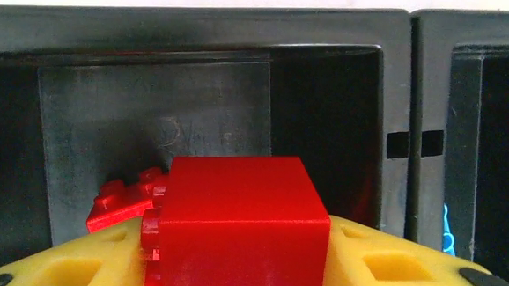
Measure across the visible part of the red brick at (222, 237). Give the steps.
Physical size ≈ 4.2 cm
Endpoints: (142, 237), (328, 237)
Size in pixels = 328 - 142 = 186 px
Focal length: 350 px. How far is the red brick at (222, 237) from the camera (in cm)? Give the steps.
Depth = focal length · physical size / size in pixels = 350 · 4.2 / 186 = 7.9 cm
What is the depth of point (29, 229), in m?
0.123
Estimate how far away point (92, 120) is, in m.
0.144
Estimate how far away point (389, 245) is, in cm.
7.3
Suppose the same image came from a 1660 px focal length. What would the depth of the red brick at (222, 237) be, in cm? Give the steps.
Depth = focal length · physical size / size in pixels = 1660 · 4.2 / 186 = 37.5 cm
